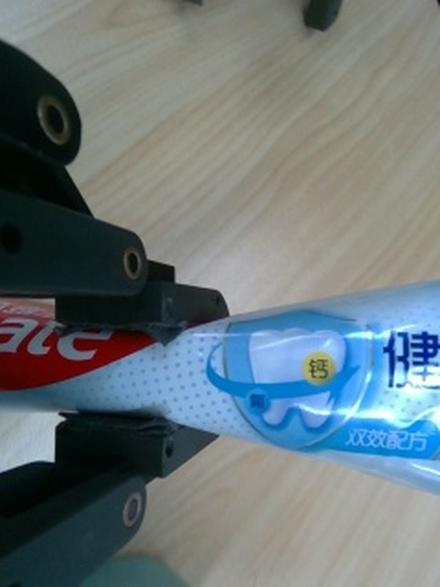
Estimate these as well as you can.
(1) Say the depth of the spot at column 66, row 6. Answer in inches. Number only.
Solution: 8
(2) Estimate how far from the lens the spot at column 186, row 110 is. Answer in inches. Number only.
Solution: 9
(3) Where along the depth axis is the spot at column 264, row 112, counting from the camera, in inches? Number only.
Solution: 11
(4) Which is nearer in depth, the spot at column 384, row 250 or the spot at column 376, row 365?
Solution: spot at column 376, row 365
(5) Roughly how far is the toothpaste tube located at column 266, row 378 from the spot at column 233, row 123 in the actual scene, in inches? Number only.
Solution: 9
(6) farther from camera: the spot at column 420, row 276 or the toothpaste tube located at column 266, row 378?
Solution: spot at column 420, row 276
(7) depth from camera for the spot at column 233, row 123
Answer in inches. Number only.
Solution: 10
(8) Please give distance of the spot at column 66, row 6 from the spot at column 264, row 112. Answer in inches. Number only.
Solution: 5
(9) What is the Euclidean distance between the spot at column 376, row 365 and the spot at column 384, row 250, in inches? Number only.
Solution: 11
